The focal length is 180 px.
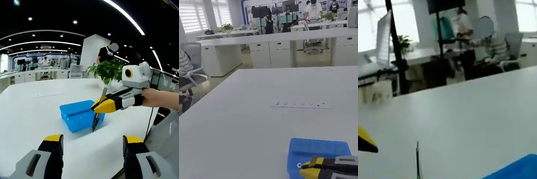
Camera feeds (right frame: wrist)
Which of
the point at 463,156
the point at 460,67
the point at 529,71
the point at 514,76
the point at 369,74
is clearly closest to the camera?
the point at 463,156

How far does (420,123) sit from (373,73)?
338 millimetres

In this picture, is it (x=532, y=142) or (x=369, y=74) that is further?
(x=369, y=74)

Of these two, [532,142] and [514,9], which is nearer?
[532,142]

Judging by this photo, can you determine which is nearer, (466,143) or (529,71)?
(466,143)

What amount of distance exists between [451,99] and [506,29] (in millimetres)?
3641

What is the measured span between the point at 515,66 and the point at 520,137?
2.01 metres

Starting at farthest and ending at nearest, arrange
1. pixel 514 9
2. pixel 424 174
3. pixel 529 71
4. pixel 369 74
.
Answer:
pixel 514 9 > pixel 529 71 > pixel 369 74 > pixel 424 174

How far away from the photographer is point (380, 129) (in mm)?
456

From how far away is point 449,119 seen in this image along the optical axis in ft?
1.59

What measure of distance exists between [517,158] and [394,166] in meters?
0.23

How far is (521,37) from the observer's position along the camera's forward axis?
2.19 m

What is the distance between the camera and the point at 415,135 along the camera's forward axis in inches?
16.32

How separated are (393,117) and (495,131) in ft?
0.97

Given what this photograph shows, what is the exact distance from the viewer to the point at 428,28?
4.33 meters

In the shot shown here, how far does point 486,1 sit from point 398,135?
3.97 meters

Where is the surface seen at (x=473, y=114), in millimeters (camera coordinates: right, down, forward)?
(72, 68, 496)

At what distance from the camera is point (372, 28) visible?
12.464 ft

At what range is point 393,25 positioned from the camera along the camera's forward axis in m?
0.82

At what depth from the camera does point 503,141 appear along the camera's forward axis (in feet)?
1.17

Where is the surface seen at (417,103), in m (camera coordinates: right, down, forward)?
(-0.101, 0.048, 0.620)

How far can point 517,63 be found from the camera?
2.20 metres

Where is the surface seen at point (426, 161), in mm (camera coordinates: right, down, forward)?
(-36, 133, 319)
